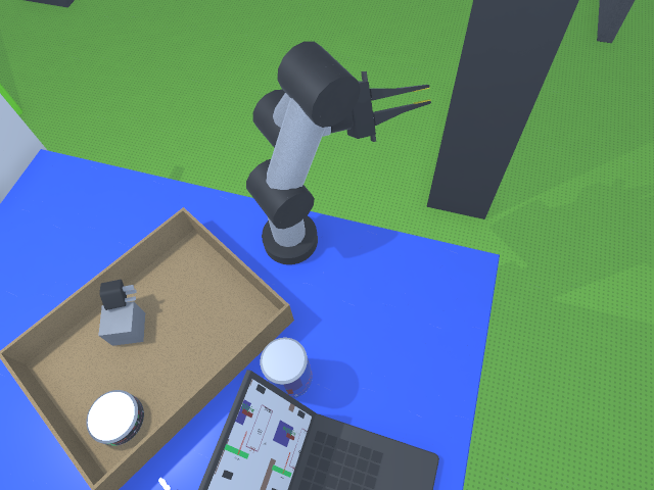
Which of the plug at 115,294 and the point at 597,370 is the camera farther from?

the point at 597,370

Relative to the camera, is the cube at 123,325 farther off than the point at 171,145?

no

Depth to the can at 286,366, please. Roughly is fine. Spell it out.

seventy-six centimetres

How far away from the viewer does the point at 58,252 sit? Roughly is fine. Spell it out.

one hundred one centimetres

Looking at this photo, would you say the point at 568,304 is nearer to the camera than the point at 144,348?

no

